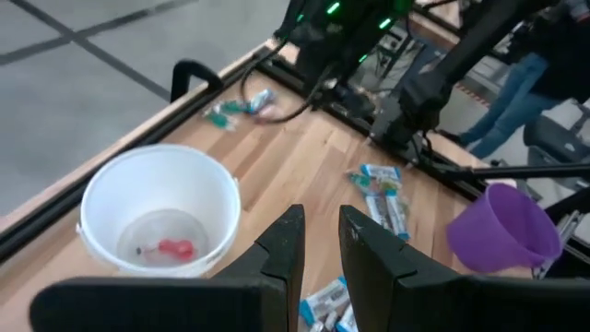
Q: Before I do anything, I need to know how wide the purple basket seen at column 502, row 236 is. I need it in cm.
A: 16.1 cm.
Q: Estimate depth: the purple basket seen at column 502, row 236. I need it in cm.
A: 47.4 cm.
